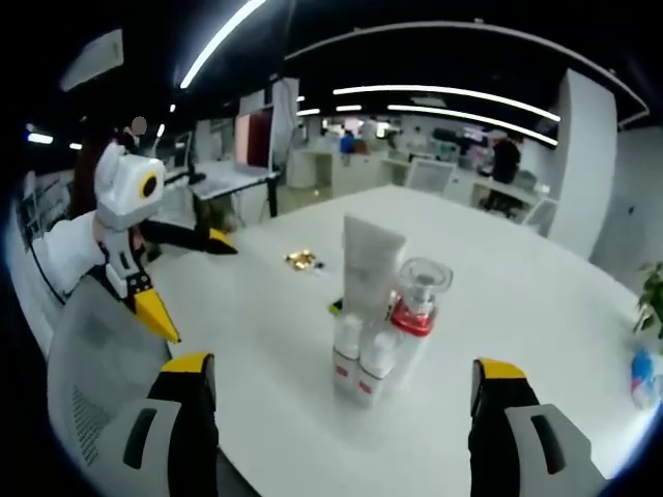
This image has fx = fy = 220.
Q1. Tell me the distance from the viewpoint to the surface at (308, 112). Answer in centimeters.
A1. 411.7 centimeters

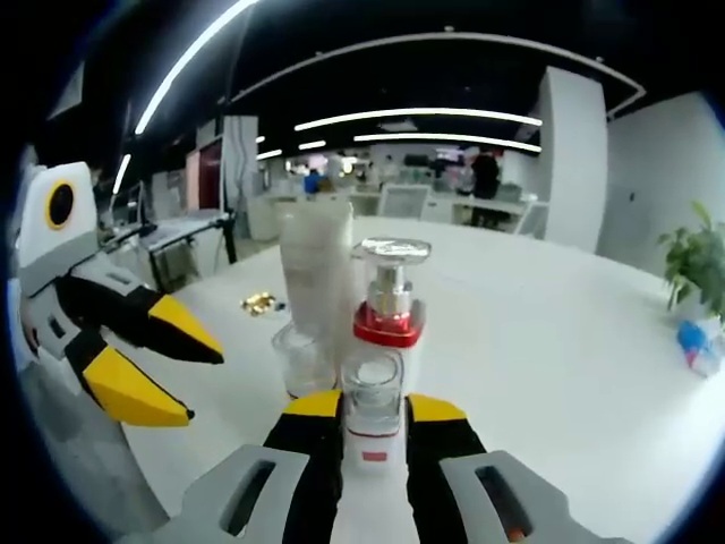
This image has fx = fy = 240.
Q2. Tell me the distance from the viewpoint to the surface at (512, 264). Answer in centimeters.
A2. 58.0 centimeters

